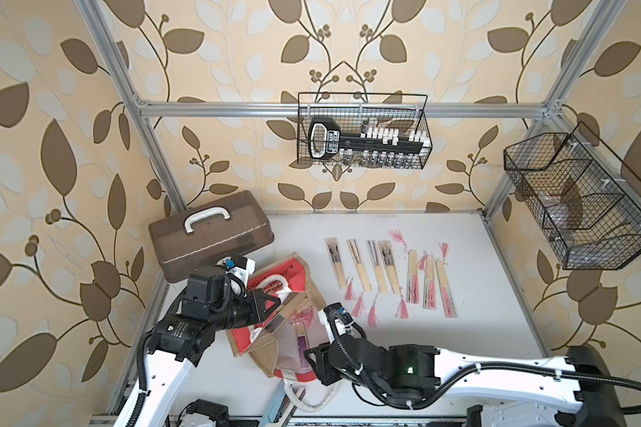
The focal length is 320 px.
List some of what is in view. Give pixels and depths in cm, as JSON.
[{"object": "folding fan black print", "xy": [332, 242], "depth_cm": 112.2}, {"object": "folding fan plain wood", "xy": [358, 309], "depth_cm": 96.7}, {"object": "brown toolbox with white handle", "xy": [195, 237], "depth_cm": 89.5}, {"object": "black socket set holder", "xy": [409, 150], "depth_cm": 85.6}]
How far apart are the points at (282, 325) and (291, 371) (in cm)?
16.0
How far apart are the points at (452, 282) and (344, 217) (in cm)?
44.9
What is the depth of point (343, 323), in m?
0.609
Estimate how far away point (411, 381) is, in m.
0.488
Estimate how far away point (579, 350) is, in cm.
43.2
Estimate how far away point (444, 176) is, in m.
1.122
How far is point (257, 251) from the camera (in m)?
0.947
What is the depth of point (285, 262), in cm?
90.7
